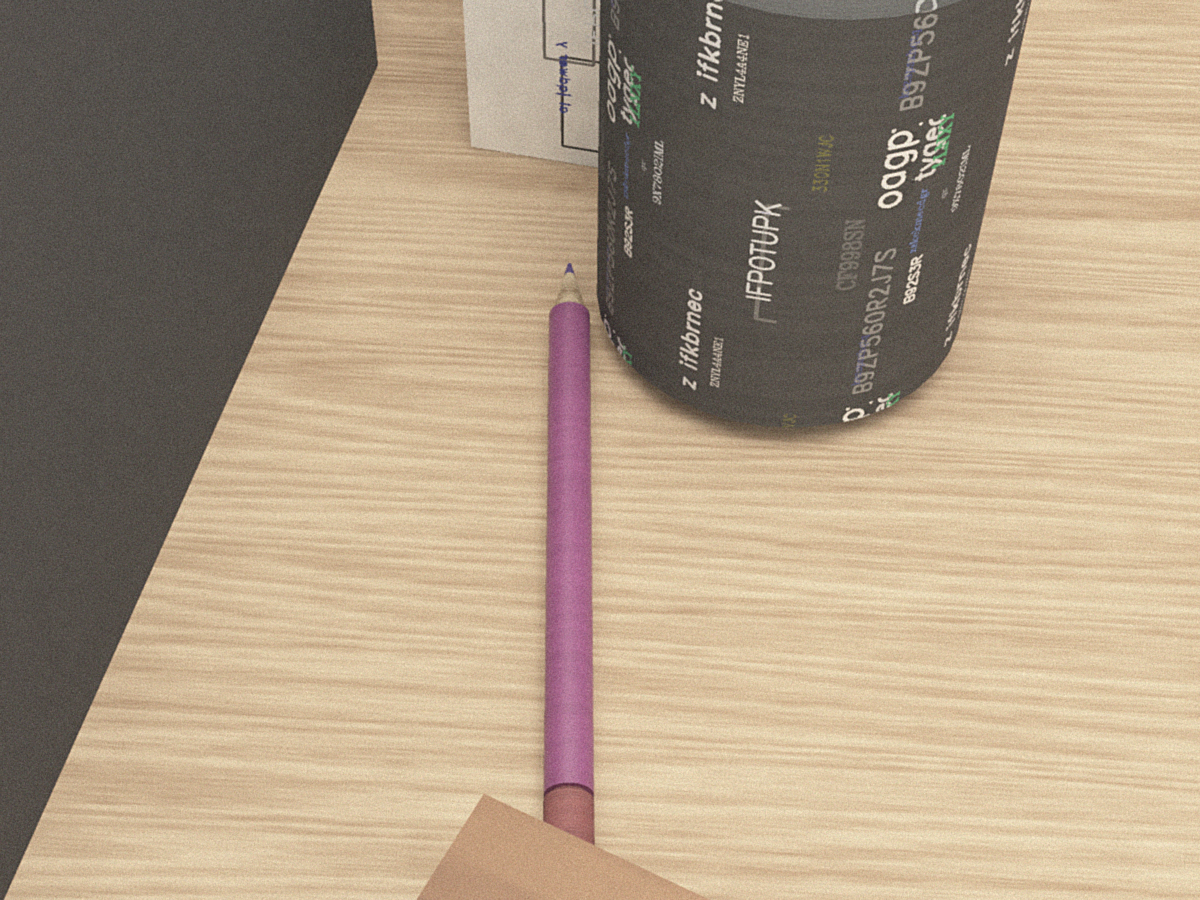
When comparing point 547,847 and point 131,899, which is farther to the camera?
point 131,899

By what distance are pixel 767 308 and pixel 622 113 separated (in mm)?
40

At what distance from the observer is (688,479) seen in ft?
1.093

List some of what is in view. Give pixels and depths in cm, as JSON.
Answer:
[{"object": "pen", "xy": [569, 571], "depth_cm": 31.0}]

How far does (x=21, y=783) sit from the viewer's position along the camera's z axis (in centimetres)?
27.9

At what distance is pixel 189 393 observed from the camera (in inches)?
12.74

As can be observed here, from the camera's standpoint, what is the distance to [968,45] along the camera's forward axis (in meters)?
0.278

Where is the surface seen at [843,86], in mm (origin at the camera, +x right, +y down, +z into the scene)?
(36, -53, 275)

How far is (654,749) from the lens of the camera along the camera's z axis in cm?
29.7

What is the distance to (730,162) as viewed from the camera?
29.0cm

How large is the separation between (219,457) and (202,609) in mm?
33

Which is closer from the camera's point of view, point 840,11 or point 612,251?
point 840,11

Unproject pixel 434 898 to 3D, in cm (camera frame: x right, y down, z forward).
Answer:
(-2.1, 5.6, 23.3)

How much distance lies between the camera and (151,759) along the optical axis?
0.295 m

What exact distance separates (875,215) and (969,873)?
103 millimetres

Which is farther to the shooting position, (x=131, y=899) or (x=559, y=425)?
(x=559, y=425)

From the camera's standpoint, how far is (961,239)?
0.316 metres

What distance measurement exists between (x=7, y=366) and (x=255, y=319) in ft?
0.338
